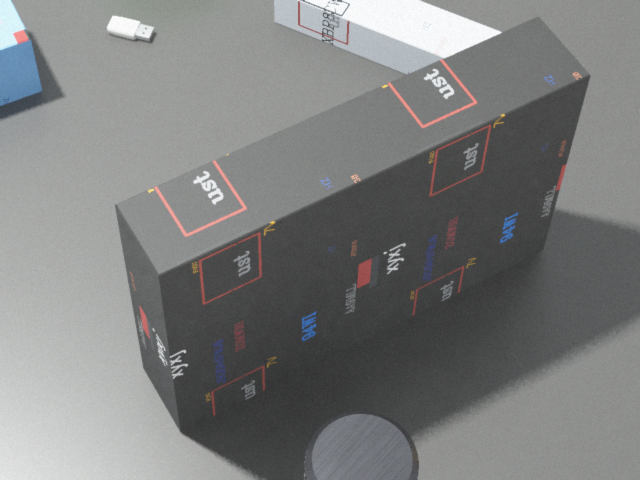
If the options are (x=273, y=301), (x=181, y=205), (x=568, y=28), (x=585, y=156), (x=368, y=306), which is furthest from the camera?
(x=568, y=28)

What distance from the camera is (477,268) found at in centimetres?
102.1

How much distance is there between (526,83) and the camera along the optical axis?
2.910 ft

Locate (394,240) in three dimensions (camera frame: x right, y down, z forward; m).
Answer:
(0.048, 0.000, 0.922)

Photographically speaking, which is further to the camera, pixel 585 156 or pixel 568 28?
pixel 568 28

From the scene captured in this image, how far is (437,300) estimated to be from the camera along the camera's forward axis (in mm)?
1027

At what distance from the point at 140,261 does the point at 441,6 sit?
1.498 feet

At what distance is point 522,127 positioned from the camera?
2.944 feet

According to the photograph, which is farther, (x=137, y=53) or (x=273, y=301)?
(x=137, y=53)

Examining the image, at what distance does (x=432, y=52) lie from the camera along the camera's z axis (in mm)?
1113

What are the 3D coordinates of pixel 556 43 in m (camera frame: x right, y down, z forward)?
(0.148, -0.123, 0.905)

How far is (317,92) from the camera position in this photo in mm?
1136

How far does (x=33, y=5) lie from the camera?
1181 mm

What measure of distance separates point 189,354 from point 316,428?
12.6 centimetres

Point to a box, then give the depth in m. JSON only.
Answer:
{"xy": [349, 220], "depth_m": 0.872}

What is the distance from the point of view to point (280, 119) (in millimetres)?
1121

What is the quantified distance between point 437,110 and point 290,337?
185 mm

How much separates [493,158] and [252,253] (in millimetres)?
174
